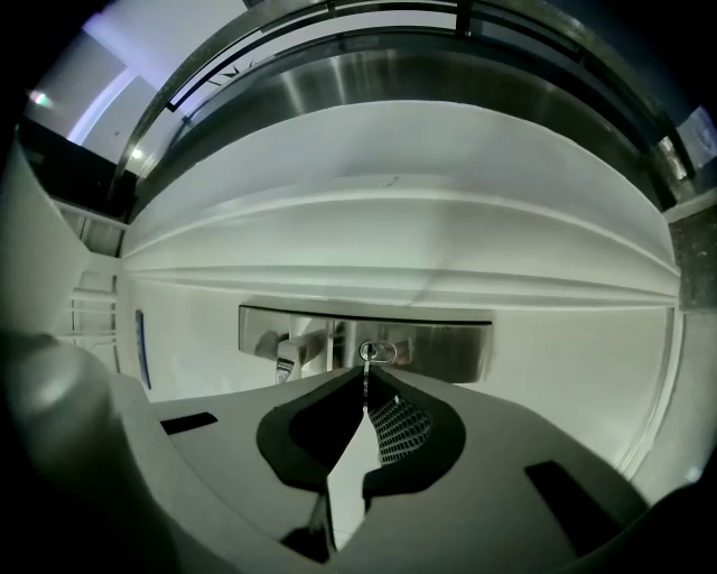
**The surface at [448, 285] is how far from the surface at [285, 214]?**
Approximately 17.3cm.

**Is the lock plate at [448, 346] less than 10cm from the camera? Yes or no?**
No.

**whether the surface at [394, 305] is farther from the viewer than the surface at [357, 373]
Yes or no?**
Yes.

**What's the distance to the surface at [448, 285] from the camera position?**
Approximately 14.1cm.

